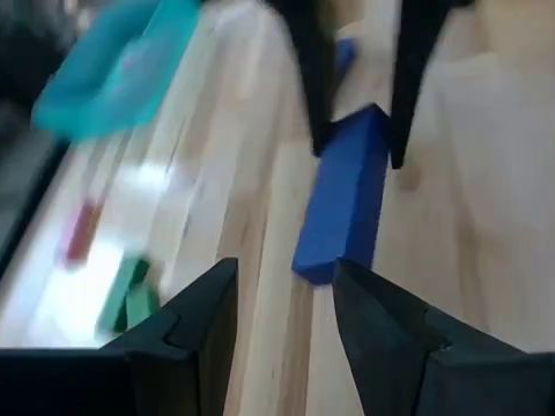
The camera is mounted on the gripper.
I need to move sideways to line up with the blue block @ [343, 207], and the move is 2 centimeters right.
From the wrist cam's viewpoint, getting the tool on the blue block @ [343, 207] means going up.
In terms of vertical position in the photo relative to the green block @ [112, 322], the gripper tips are further up.
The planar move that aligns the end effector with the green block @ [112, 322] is 13 centimeters left and 14 centimeters down.
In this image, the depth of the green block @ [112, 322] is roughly 31 centimeters.
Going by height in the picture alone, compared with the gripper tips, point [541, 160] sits higher.
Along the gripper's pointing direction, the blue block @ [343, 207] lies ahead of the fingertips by 3 centimeters.
